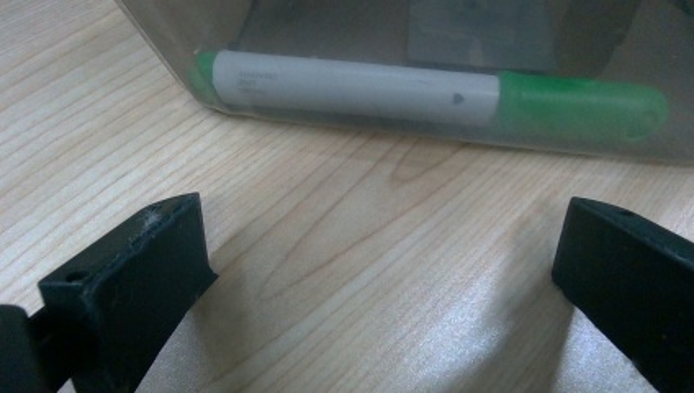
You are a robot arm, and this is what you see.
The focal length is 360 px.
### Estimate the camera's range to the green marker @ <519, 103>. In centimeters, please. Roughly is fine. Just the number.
10

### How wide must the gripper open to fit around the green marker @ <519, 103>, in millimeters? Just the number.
14

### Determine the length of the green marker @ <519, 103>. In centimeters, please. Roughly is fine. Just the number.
13

